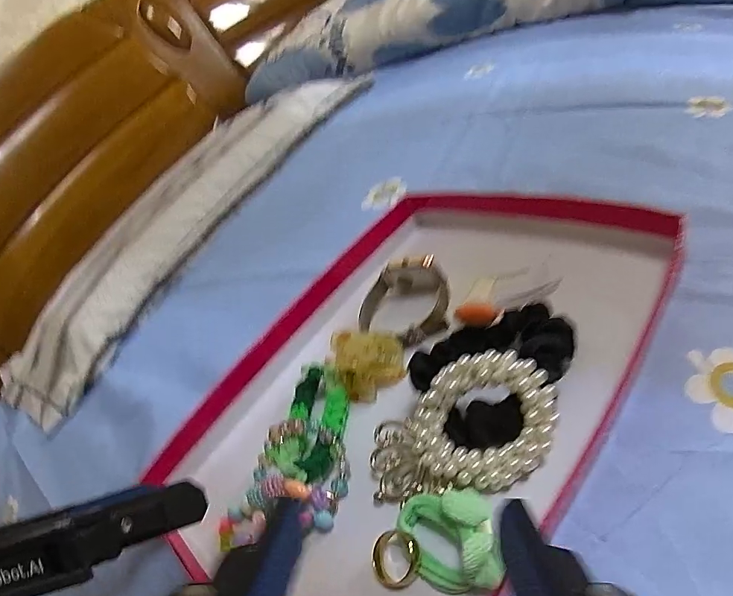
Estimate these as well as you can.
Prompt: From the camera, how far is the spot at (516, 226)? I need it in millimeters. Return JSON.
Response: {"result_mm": 297}

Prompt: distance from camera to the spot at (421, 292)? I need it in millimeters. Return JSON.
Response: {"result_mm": 294}

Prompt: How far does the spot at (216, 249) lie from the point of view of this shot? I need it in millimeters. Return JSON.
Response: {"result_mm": 556}

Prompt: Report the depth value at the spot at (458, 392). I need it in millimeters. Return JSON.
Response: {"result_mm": 188}

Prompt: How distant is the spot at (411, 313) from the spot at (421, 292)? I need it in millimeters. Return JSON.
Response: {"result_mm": 18}

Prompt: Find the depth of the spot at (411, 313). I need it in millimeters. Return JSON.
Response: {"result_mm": 284}

